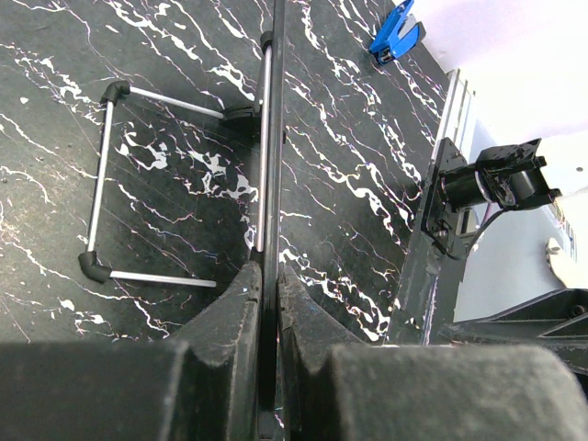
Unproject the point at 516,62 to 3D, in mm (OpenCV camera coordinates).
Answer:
(396, -282, 721)

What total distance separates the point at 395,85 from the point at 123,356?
0.640 metres

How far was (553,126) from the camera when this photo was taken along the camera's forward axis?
2.621ft

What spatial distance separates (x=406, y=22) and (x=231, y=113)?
406 millimetres

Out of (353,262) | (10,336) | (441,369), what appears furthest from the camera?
(353,262)

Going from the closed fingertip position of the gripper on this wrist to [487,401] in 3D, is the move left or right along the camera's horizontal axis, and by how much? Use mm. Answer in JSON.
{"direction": "right", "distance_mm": 24}

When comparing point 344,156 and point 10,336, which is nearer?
point 10,336

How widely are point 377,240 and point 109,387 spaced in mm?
477

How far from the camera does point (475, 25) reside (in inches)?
27.25

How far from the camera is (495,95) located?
78.4 centimetres

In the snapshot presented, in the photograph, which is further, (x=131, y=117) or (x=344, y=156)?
(x=344, y=156)

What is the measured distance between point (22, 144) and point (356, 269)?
0.340m

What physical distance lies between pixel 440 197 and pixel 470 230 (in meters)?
0.091

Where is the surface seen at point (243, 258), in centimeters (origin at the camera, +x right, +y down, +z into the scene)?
(-4.6, 3.5, 36.1)

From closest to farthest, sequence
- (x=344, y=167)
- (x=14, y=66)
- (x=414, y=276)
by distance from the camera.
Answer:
(x=14, y=66)
(x=344, y=167)
(x=414, y=276)

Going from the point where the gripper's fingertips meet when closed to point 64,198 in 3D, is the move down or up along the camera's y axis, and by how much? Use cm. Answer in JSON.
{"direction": "up", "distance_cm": 3.5}

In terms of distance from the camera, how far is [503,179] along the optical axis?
0.528 m

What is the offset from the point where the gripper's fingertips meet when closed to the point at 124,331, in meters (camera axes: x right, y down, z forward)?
(-0.112, 0.060, 0.129)

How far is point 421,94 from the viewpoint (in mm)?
659

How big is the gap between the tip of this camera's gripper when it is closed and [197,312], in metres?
0.190

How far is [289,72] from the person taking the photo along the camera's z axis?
459 mm

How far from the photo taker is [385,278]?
1.593 feet

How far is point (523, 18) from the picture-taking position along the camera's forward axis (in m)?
0.662

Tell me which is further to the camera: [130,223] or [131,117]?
[131,117]

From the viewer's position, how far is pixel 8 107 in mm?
261

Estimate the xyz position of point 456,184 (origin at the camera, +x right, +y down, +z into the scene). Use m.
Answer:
(0.236, -0.053, 0.591)

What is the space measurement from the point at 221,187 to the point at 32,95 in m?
0.161
